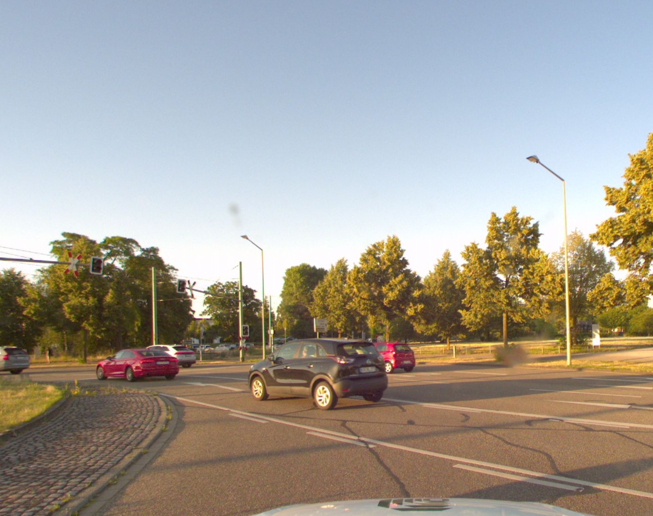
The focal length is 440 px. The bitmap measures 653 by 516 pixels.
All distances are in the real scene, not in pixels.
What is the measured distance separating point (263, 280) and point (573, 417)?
33.6 metres

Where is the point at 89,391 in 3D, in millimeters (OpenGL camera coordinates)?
(-6837, -3988, -13946)

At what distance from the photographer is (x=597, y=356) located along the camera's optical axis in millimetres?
24137

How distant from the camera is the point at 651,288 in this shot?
57.7ft

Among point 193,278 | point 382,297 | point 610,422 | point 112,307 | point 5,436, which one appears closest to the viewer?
point 610,422

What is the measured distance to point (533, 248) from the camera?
24811 mm

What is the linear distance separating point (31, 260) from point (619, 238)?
28966 millimetres

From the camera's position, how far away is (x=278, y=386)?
10816 mm

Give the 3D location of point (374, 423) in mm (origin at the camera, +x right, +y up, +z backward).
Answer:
(872, -2908, -7489)

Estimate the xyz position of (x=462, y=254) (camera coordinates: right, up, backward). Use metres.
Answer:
(8.08, 0.26, -25.11)

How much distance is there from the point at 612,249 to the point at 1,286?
58.0 m

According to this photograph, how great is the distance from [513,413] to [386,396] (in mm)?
3188

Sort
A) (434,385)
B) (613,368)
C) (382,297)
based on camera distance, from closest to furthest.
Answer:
(434,385), (613,368), (382,297)

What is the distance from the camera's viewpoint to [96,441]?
672cm

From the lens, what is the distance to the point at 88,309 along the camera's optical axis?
42.3 meters

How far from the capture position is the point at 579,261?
2868 centimetres

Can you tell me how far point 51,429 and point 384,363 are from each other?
240 inches

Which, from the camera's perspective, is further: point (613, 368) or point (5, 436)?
point (613, 368)

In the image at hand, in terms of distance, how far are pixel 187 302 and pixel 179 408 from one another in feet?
184

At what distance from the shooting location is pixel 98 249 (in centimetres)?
5018

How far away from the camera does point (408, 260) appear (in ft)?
112

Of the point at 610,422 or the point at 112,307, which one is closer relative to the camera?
the point at 610,422

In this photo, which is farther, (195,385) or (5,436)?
(195,385)
